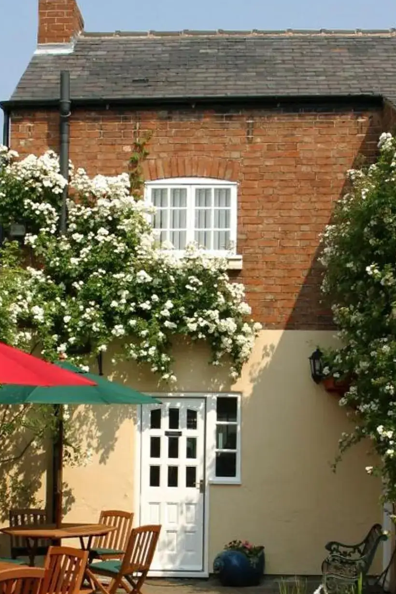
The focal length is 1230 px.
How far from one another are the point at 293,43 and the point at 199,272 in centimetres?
461

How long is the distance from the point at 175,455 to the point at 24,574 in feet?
26.1

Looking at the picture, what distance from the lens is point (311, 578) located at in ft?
50.5

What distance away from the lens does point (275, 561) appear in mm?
15620

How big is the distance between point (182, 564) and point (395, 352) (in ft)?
13.9

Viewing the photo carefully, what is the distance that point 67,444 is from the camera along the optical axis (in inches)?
616

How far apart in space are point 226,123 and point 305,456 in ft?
14.6

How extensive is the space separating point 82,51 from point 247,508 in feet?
23.1

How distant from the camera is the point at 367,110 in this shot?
16.3 metres

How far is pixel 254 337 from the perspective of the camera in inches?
622

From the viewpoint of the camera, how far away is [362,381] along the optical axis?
14089 mm

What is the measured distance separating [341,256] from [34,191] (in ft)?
13.4

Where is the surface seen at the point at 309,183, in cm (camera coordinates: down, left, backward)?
(-145, -144, -1615)

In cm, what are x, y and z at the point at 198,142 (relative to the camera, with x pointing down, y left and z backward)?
(-200, 0, -1628)

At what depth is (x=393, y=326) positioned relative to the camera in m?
13.7

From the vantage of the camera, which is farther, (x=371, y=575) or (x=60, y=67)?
(x=60, y=67)

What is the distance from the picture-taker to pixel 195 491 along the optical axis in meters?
15.8

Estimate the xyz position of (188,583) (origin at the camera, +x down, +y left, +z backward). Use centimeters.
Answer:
(357, 11, -1509)

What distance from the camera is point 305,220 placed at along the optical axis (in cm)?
1607
